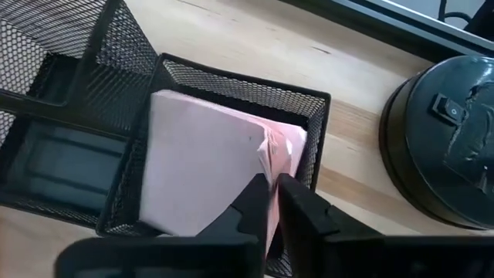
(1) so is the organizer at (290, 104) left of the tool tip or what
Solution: nope
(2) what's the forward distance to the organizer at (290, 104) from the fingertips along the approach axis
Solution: 2.8 in
